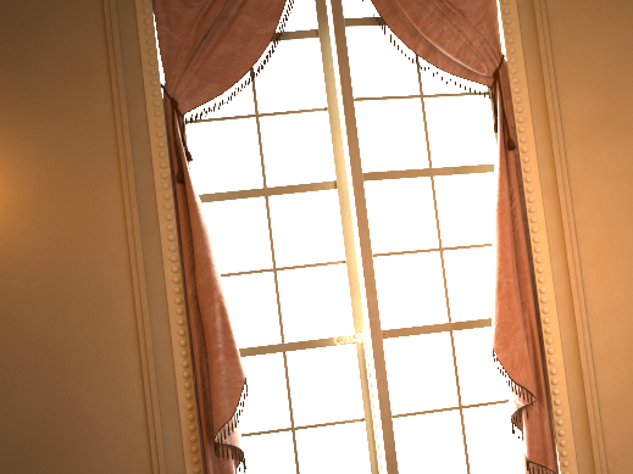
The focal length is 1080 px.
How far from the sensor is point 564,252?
4.02 metres

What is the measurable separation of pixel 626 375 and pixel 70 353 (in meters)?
2.01

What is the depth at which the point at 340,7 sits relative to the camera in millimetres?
4348

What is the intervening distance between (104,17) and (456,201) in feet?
4.87

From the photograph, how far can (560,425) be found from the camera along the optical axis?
3.94 m

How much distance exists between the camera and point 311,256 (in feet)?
14.2

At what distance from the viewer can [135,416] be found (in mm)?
3968

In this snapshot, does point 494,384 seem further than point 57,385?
Yes

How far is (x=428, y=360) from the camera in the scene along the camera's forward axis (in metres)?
4.20

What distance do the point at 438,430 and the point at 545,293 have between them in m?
0.69

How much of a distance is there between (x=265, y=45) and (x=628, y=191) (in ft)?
4.90

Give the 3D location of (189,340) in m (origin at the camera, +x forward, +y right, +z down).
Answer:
(4.05, -0.46, 0.38)

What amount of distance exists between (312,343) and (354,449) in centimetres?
45

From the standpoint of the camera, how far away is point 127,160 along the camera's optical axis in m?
4.09

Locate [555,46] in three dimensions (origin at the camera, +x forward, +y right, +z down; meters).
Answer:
(4.11, 0.91, -0.73)

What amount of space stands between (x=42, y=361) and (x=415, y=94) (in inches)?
68.2

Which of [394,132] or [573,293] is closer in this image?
[573,293]

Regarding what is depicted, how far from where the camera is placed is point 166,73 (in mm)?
4195

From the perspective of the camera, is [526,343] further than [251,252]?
No

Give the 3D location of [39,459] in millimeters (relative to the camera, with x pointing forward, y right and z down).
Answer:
(3859, -943, 772)

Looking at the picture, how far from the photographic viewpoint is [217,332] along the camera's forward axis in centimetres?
392
